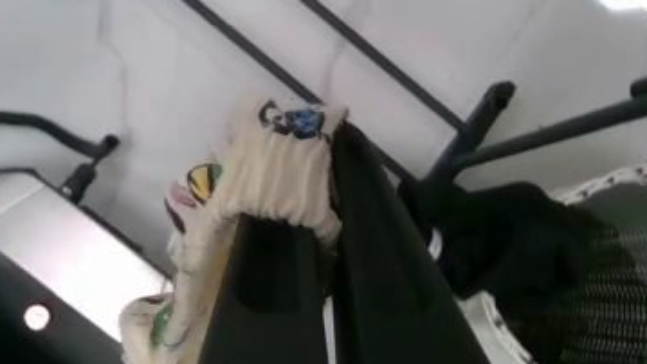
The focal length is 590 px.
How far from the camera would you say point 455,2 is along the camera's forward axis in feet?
3.698

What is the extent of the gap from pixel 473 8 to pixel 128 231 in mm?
762

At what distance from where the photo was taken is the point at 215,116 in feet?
3.153

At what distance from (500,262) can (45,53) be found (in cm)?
75.0

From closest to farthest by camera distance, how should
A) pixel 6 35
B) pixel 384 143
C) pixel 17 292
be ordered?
pixel 17 292, pixel 6 35, pixel 384 143

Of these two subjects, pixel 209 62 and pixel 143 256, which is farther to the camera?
pixel 209 62

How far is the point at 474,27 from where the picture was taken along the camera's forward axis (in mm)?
1134

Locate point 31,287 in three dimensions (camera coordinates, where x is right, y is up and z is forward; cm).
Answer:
(-32.6, -11.8, 62.2)

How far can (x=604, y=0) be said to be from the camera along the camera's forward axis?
1.212 meters

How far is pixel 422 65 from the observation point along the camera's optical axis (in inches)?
43.00

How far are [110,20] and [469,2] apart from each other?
2.206ft

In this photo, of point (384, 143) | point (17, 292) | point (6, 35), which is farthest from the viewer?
point (384, 143)

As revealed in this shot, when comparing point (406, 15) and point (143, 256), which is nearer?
point (143, 256)

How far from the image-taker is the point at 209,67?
97.1 centimetres

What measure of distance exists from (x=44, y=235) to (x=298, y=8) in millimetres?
610

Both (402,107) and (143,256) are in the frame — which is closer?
(143,256)

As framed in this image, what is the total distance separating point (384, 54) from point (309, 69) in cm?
14.9

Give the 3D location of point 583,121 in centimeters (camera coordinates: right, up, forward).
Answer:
(31.1, 7.5, 73.5)

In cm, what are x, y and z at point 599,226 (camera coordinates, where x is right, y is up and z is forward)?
(43.7, -6.8, 98.3)

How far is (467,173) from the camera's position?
42.72 inches

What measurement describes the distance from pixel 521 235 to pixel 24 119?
73.8 centimetres

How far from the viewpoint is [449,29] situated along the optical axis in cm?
111.8

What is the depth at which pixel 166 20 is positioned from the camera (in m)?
0.956
